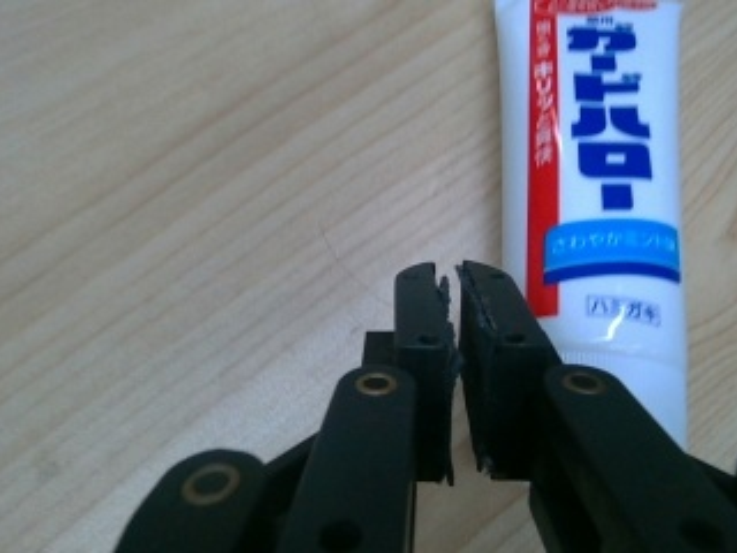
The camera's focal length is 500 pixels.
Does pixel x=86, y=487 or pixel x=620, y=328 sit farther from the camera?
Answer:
Of pixel x=86, y=487 and pixel x=620, y=328, the more distant from the viewpoint is pixel x=86, y=487.
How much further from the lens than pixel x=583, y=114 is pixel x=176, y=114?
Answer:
From the viewpoint, pixel x=176, y=114 is farther than pixel x=583, y=114 by approximately 41 millimetres.
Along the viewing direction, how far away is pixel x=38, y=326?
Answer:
Pixel x=38, y=326 has a depth from the camera of 144 millimetres.
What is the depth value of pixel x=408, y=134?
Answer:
From the viewpoint of this photo, pixel x=408, y=134 is 156 millimetres away.
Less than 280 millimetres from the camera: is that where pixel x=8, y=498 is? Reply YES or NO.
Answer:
YES.
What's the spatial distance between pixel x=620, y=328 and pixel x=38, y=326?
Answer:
The direct distance between pixel x=620, y=328 and pixel x=38, y=326 works out to 151 millimetres.
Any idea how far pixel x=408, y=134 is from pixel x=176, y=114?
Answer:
As the crow flies, pixel x=408, y=134 to pixel x=176, y=114 is 76 millimetres.
